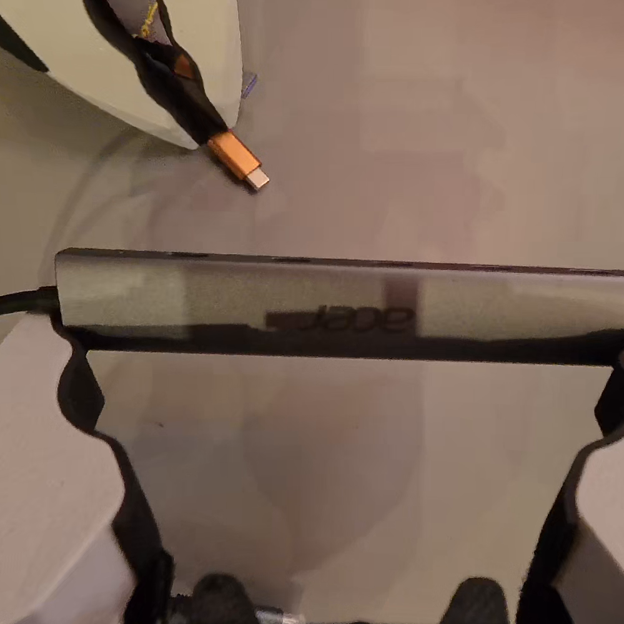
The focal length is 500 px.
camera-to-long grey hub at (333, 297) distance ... 10.4 centimetres
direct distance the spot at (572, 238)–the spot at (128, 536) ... 24.0 centimetres
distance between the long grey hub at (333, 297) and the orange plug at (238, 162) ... 12.0 centimetres
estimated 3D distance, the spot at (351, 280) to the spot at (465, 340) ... 2.8 centimetres
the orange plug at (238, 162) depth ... 20.5 centimetres
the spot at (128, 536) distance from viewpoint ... 7.0 centimetres
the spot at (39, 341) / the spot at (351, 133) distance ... 16.8 centimetres
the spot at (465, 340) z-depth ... 10.5 centimetres
